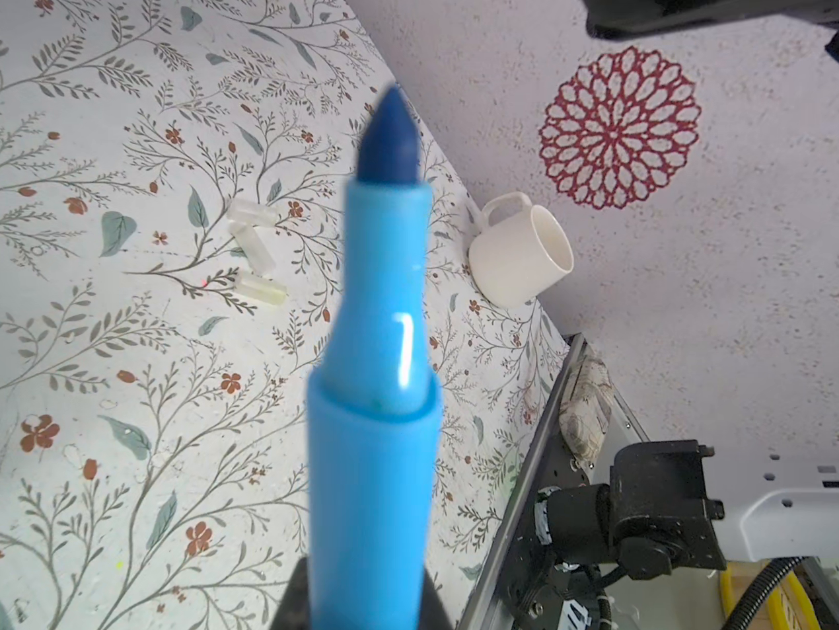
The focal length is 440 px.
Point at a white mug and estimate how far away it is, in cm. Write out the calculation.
Position in the image: (521, 264)
Edge pixels: (469, 270), (557, 220)
Apparent size = sqrt((557 - 469)^2 + (270 - 220)^2) = 101 px
Physical size: about 12.2 cm
Depth = focal length * physical size / apparent size = 440 * 12.2 / 101 = 53.1 cm
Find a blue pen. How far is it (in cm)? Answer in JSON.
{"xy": [373, 373], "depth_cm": 4.9}
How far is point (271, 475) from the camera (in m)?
0.278
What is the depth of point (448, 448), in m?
0.388
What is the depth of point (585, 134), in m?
0.564
